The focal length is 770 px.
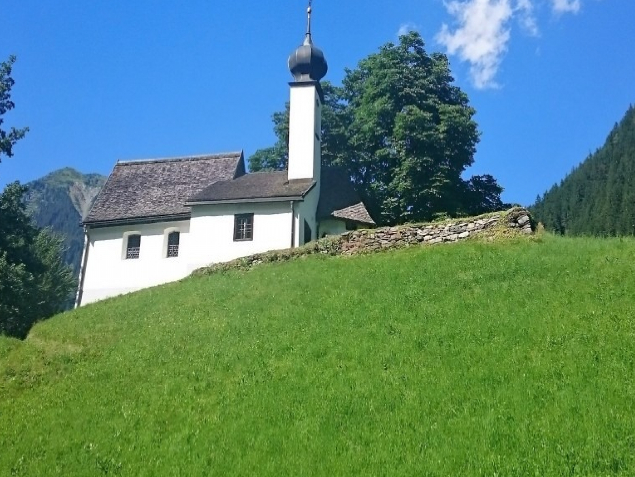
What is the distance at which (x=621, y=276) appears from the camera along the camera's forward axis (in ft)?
64.3

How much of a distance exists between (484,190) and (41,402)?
87.7 feet

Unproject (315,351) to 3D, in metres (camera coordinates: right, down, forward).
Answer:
(-0.05, 2.63, 18.00)

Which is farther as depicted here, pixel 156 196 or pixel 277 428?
pixel 156 196

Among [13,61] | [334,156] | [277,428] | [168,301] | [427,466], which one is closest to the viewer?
[427,466]

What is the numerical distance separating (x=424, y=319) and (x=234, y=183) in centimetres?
1815

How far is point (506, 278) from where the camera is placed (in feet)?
70.0

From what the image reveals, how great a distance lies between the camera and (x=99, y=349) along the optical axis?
849 inches

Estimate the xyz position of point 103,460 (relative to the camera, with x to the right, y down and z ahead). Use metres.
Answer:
(-4.02, 4.17, 14.41)

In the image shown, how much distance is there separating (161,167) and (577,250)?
22724 mm

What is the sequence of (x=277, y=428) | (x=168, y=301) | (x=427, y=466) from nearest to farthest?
(x=427, y=466)
(x=277, y=428)
(x=168, y=301)

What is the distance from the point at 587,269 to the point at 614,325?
4651 millimetres

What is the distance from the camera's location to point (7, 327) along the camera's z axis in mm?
31607

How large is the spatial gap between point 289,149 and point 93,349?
16.2m

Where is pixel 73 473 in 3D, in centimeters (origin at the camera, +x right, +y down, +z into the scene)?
(-449, 434, 1412)

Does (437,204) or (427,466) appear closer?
(427,466)

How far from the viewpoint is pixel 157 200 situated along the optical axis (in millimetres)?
36429

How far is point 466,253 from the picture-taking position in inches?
980

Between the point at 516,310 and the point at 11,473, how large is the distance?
11.5m

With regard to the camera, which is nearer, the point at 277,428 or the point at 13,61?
the point at 277,428

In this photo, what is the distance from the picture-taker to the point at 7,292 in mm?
31193

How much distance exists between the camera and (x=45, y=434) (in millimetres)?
16114

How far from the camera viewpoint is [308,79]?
119 ft
